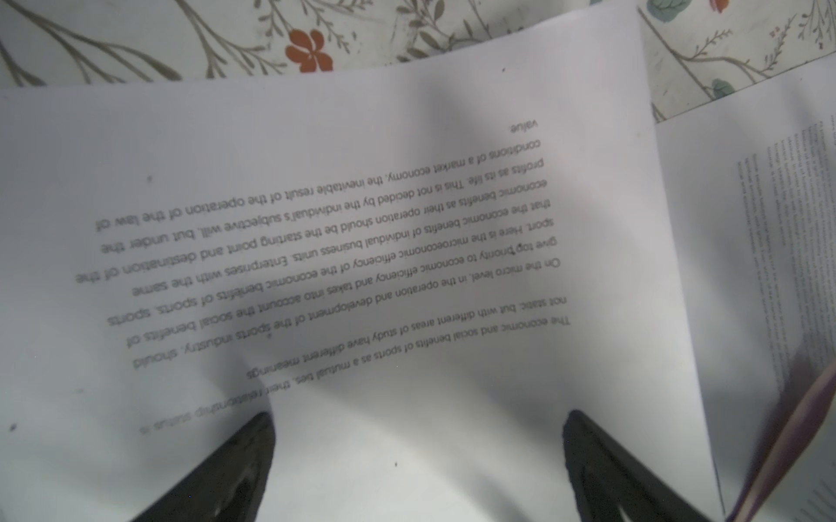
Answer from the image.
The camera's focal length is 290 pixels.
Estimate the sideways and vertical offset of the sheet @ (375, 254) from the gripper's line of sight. 13 millimeters left, then 44 millimeters up
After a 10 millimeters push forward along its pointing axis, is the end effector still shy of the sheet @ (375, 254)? yes
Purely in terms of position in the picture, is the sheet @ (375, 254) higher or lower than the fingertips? higher
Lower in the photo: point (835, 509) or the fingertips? point (835, 509)
